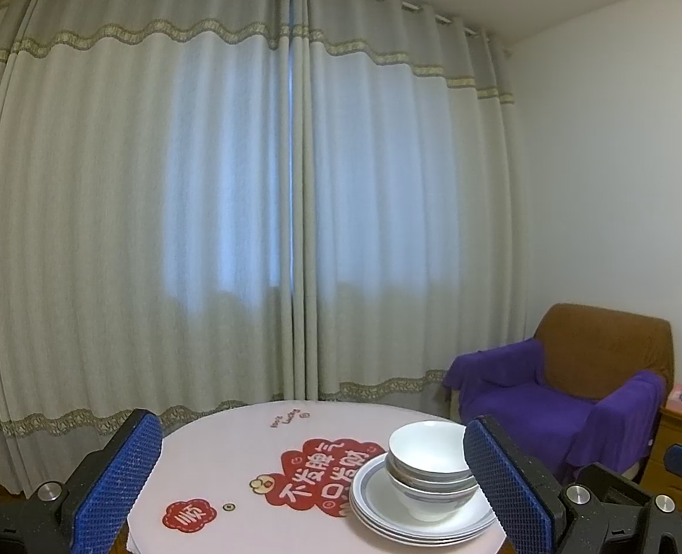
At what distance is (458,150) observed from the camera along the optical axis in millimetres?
1621

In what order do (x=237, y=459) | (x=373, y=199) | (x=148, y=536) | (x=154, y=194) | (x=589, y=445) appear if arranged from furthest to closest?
(x=373, y=199) → (x=154, y=194) → (x=589, y=445) → (x=237, y=459) → (x=148, y=536)

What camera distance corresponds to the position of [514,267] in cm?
173.4

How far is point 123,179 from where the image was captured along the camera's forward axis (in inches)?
44.61

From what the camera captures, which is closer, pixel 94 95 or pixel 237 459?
pixel 237 459

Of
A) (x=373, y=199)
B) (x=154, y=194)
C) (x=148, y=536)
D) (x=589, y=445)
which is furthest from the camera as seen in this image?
(x=373, y=199)

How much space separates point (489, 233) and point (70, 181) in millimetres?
1824

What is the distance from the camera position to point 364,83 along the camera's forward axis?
1.416 m

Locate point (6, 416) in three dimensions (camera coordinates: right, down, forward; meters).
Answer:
(-1.391, 0.553, 0.956)

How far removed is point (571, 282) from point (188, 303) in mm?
1768

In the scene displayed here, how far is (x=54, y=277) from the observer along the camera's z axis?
1061 millimetres

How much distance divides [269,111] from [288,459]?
127.6 cm

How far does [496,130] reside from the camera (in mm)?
1653

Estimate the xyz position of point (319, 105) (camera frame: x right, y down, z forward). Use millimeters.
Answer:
(-74, -684, 1338)

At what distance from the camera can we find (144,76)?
1128mm

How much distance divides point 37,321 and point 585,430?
6.583ft

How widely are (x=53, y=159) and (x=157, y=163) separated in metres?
0.442

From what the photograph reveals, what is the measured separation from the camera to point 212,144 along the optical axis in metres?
1.250

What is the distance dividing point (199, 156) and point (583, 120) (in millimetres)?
1786

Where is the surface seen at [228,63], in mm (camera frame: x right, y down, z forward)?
(-427, -879, 1249)

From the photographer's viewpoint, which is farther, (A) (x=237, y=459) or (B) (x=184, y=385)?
(B) (x=184, y=385)

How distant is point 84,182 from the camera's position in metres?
1.071

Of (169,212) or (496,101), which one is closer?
(169,212)
